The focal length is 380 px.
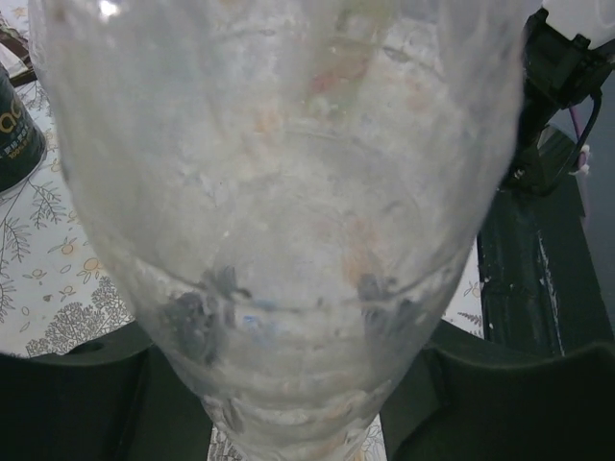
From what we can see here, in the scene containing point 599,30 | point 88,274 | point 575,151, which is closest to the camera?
point 88,274

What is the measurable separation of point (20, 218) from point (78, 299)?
92mm

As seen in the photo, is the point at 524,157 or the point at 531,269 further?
the point at 524,157

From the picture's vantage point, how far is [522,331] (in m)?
0.327

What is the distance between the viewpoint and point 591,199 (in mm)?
432

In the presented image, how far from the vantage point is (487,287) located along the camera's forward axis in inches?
13.55

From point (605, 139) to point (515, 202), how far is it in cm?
22.0

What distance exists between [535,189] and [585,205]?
68mm

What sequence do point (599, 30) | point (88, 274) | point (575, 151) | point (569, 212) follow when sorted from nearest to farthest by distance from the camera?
point (88, 274) < point (599, 30) < point (569, 212) < point (575, 151)

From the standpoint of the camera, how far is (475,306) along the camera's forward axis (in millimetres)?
327

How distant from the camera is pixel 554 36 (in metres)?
0.345

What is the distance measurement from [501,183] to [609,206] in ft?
0.446

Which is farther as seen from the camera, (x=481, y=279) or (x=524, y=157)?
(x=524, y=157)

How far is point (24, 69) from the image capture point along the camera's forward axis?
0.376 meters

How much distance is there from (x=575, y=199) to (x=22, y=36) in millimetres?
646

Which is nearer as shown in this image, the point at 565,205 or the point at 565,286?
the point at 565,286

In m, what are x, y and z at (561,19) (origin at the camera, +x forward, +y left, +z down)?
(0.335, -0.235, -0.193)

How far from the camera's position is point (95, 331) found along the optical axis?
0.874 ft

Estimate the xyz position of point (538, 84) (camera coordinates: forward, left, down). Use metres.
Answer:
(0.376, -0.241, -0.152)

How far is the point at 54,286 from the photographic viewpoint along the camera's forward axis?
0.279 metres

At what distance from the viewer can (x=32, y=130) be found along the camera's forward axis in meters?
0.317

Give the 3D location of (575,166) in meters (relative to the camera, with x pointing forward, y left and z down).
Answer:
(0.457, -0.338, -0.083)

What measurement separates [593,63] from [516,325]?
255mm
